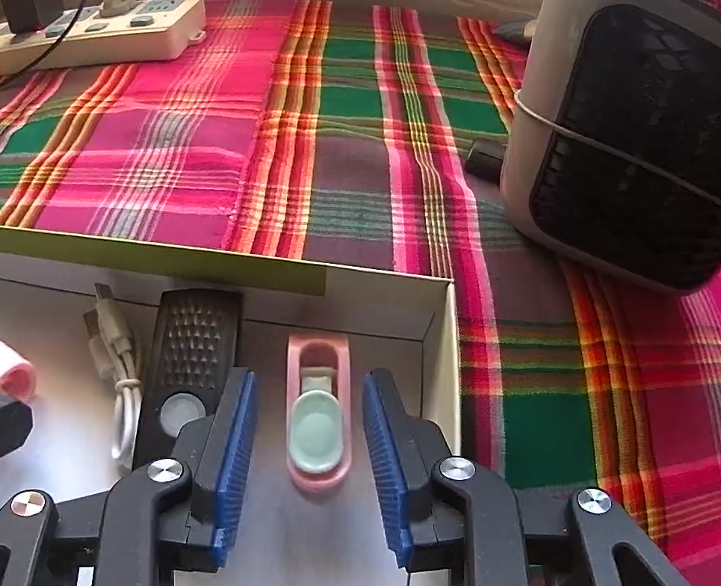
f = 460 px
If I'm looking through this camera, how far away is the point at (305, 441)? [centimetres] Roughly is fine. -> About 12 cm from the camera.
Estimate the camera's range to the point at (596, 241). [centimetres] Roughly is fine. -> Approximately 17 cm.
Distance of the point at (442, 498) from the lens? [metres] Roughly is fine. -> The camera is 0.08 m from the point at (442, 498).
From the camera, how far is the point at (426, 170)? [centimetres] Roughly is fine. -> 22 cm or so.
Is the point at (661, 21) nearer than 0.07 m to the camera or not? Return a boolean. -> False
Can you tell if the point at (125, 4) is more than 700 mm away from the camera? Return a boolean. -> False
